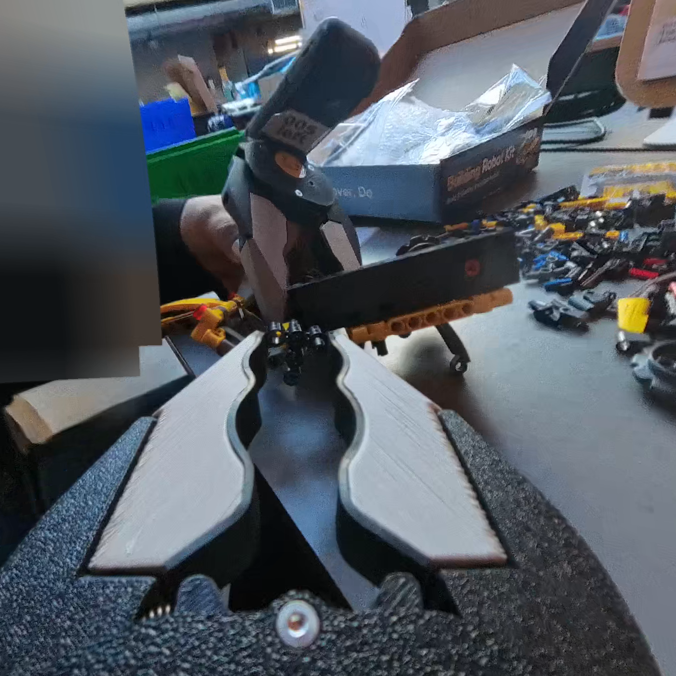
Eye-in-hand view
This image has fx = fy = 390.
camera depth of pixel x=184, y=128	0.896 m
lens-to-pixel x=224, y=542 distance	0.062 m
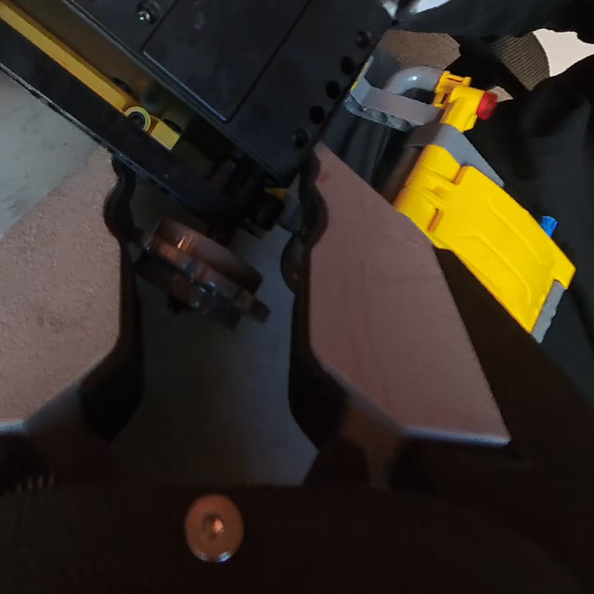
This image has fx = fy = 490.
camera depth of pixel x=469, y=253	0.145 m
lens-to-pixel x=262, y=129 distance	0.110 m
